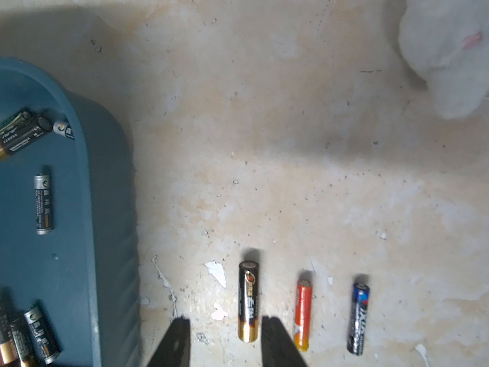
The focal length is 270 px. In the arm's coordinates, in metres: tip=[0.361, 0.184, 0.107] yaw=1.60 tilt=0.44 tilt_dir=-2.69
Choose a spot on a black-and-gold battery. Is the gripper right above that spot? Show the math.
Black-and-gold battery: pixel (249, 268)
Spot straight below the gripper: (245, 250)
Gap right in the picture: about 0.004 m
Gap up in the picture: about -0.007 m
Picture right, in the arm's axes = (cos(yaw), sin(yaw)) = (cos(1.60), sin(1.60)) = (-0.029, 1.000)
Picture up, in the arm's axes = (-sin(yaw), cos(yaw)) = (-1.000, -0.029)
Move = gap right * picture right + gap up * picture up = 0.004 * (-0.029, 1.000) + (-0.007) * (-1.000, -0.029) = (0.007, 0.004) m
Target = tip + move = (0.361, 0.184) + (0.007, 0.004) = (0.368, 0.188) m
Length of the move = sqrt(0.007^2 + 0.004^2) = 0.008 m
Lined up (within 0.02 m)? 0.008 < 0.02, so yes
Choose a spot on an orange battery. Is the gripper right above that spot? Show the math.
Orange battery: pixel (305, 286)
Spot straight below the gripper: (245, 250)
Gap right in the picture: about 0.041 m
Gap up in the picture: about -0.017 m
Picture right, in the arm's axes = (cos(yaw), sin(yaw)) = (cos(1.60), sin(1.60)) = (-0.029, 1.000)
Picture up, in the arm's axes = (-sin(yaw), cos(yaw)) = (-1.000, -0.029)
Move = gap right * picture right + gap up * picture up = 0.041 * (-0.029, 1.000) + (-0.017) * (-1.000, -0.029) = (0.016, 0.041) m
Target = tip + move = (0.361, 0.184) + (0.016, 0.041) = (0.377, 0.225) m
Length of the move = sqrt(0.016^2 + 0.041^2) = 0.044 m
Lined up (within 0.02 m)? 0.044 >= 0.02, so no
